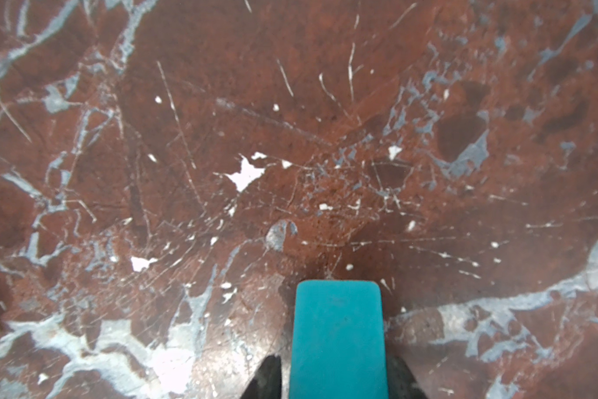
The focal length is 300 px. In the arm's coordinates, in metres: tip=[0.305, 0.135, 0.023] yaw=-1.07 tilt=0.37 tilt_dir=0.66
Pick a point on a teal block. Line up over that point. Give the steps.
Teal block: at (337, 355)
Where the gripper would land: (326, 370)
Offset right in the image: about 0.004 m
Offset up in the image: about 0.007 m
Image right, in the arm's axes = (cos(yaw), sin(yaw)) = (cos(-1.07), sin(-1.07)) = (0.480, -0.877)
Image up, in the arm's axes = (-sin(yaw), cos(yaw)) = (0.877, 0.480)
Move = offset right * image right + offset up * image up = 0.004 * (0.480, -0.877) + 0.007 * (0.877, 0.480) = (0.008, 0.000) m
Goal = tip + move = (0.305, 0.135) + (0.008, 0.000) = (0.313, 0.135) m
Distance to move = sqrt(0.008^2 + 0.000^2) = 0.008 m
Lined up already (within 0.02 m)? 0.008 < 0.02, so yes
